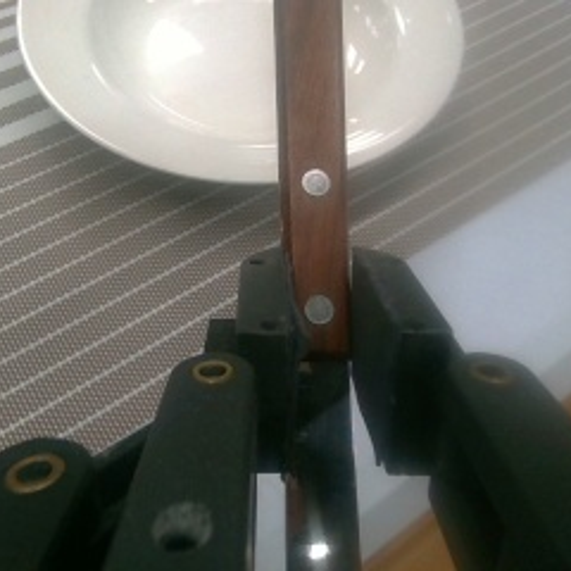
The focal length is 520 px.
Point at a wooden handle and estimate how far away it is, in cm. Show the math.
Position in the image: (319, 151)
Endpoints: (282, 180), (343, 178)
Size in the image = √((343 - 282)² + (180 - 178)²) = 61 px
Actual size ≈ 1.2 cm
Depth = focal length · actual size / size in the image = 520 · 1.2 / 61 = 10.2 cm
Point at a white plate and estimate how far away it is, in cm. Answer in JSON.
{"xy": [153, 67], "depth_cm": 26.5}
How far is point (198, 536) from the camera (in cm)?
4.9
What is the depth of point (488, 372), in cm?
7.5
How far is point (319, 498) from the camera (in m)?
0.091
